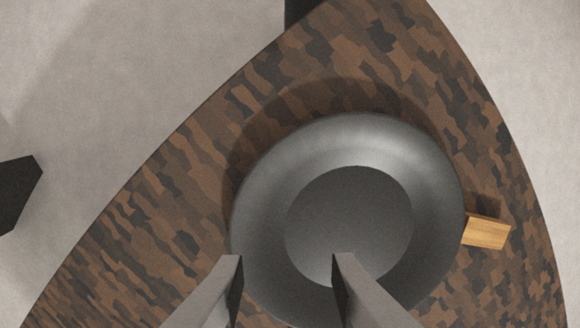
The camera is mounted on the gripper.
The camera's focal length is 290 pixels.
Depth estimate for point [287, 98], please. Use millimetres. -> Around 235 millimetres
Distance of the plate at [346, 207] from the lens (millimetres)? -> Around 248 millimetres
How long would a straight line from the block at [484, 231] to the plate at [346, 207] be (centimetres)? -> Around 14.7 centimetres
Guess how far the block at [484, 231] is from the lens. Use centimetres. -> Around 24.0 centimetres
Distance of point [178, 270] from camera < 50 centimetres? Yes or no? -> Yes
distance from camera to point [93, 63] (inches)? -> Around 34.1 inches
